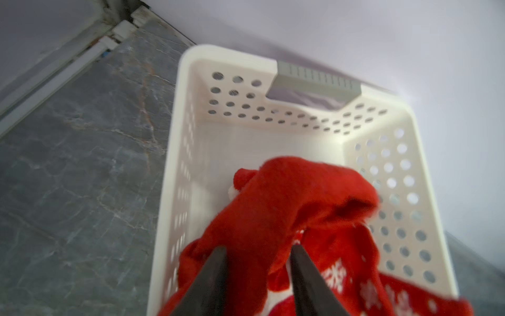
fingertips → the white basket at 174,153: 6.7 cm
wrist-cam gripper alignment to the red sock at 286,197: 1.5 cm to the right, 3.4 cm up
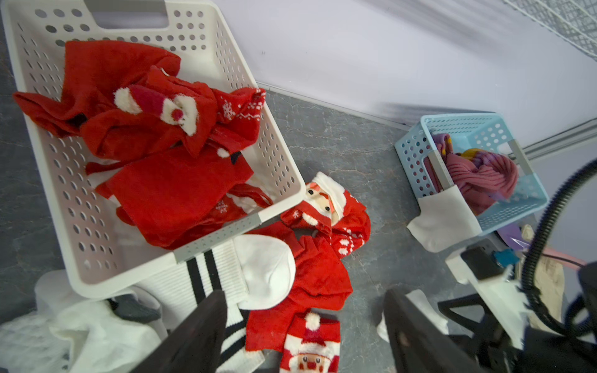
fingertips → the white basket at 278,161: 19.5 cm
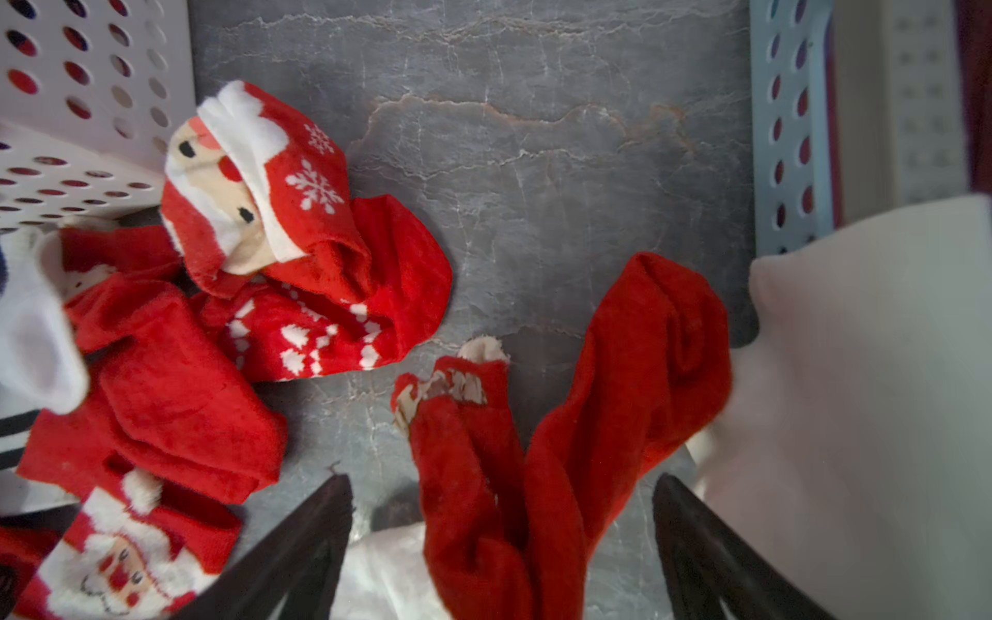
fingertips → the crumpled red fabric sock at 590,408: 4.1 cm
